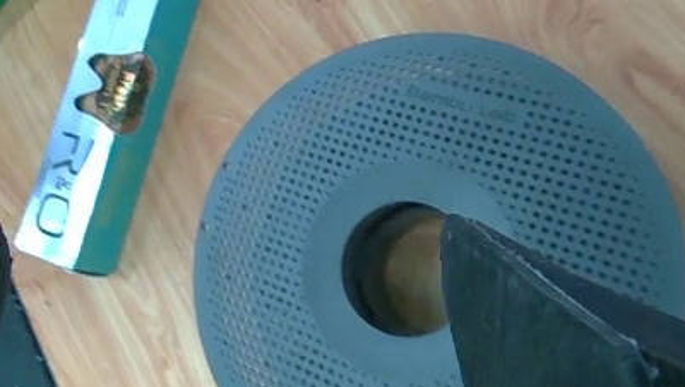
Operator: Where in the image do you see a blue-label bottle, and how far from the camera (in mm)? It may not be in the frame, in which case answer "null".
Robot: null
Operator: please estimate depth for the grey spool at (533,134)
Answer in mm. It may not be in the frame, in which case answer "null".
Robot: 298 millimetres
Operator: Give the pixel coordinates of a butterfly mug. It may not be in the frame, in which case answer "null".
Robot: null
